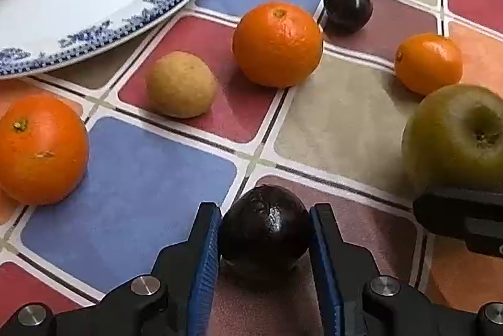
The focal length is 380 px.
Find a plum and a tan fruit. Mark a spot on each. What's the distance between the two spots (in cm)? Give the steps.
Plum: pixel (264, 238), depth ≈ 10.5 cm
Tan fruit: pixel (182, 85), depth ≈ 14.8 cm
Difference in the image plane ≈ 5.7 cm
Depth difference = 14.8 - 10.5 = 4.3 cm
Distance = √(difference in the image plane² + depth difference²) = √(5.7² + 4.3²) = 7.1 cm
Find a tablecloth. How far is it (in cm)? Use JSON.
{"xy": [144, 193], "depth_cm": 14.0}
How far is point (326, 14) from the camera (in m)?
0.22
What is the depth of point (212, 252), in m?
0.10
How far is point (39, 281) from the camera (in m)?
0.11
